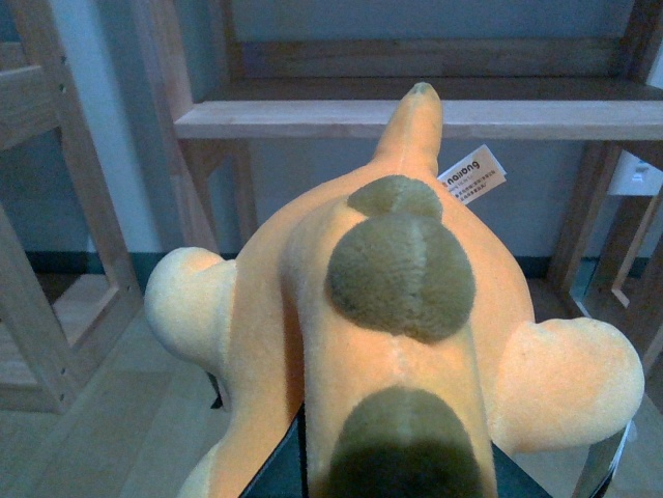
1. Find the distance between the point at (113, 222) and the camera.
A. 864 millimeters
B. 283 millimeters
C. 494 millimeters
A. 864 millimeters
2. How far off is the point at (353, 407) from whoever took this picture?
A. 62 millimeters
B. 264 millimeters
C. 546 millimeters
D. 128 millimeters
A. 62 millimeters
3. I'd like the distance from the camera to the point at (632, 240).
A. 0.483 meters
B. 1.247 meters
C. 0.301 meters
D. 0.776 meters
D. 0.776 meters
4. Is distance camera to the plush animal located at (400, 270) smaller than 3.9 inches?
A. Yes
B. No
A. Yes
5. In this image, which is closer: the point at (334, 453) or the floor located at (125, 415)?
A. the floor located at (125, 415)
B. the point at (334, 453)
B. the point at (334, 453)
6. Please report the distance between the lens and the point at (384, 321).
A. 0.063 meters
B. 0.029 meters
A. 0.063 meters
